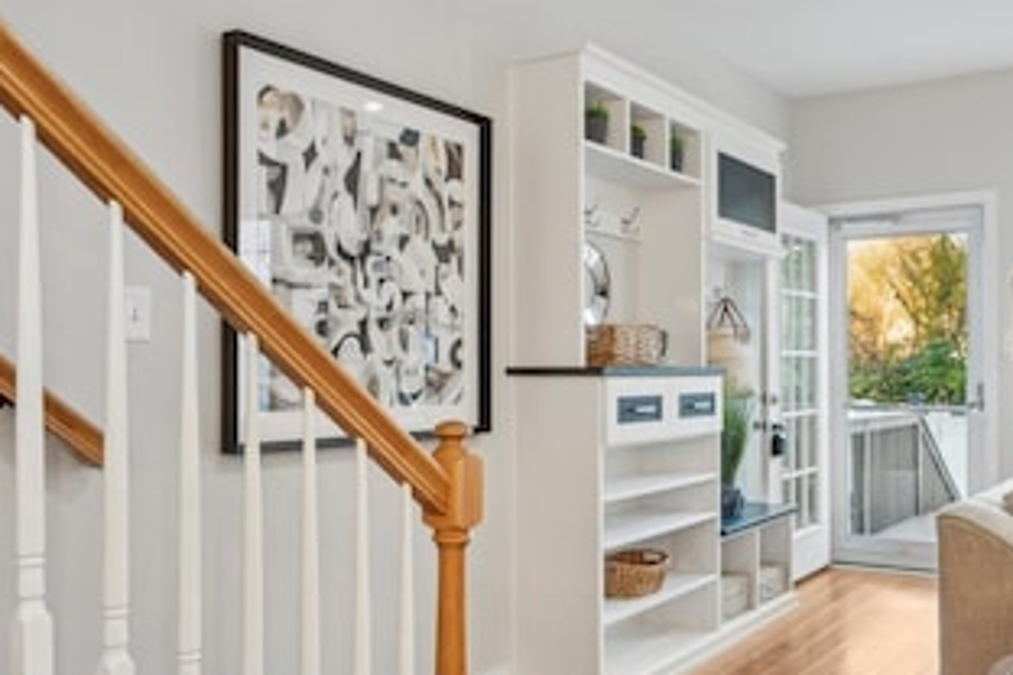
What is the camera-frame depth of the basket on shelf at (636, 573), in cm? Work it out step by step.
Edge pixels: (603, 573), (668, 573)
Actual size parallel to the image plane ≈ 23.4 cm
Size in the image = 668 − 603 = 65 px
Focal length ≈ 1040 px
Depth = focal length × actual size ÷ size in the image = 1040 × 23.4 ÷ 65 = 374.4 cm
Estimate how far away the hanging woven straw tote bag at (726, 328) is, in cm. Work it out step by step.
Edge pixels: (731, 295), (726, 371)
Actual size parallel to the image plane ≈ 34.2 cm
Size in the image = √((731 − 726)² + (371 − 295)²) = 76 px
Depth = focal length × actual size ÷ size in the image = 1040 × 34.2 ÷ 76 = 468.0 cm
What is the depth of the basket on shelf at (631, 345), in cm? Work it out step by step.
Edge pixels: (585, 345), (667, 345)
Actual size parallel to the image plane ≈ 29.0 cm
Size in the image = 667 − 585 = 82 px
Depth = focal length × actual size ÷ size in the image = 1040 × 29.0 ÷ 82 = 367.8 cm
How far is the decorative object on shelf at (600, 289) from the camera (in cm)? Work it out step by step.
Edge pixels: (595, 243), (596, 326)
Actual size parallel to the image plane ≈ 32.1 cm
Size in the image = √((596 − 595)² + (326 − 243)²) = 83 px
Depth = focal length × actual size ÷ size in the image = 1040 × 32.1 ÷ 83 = 402.2 cm
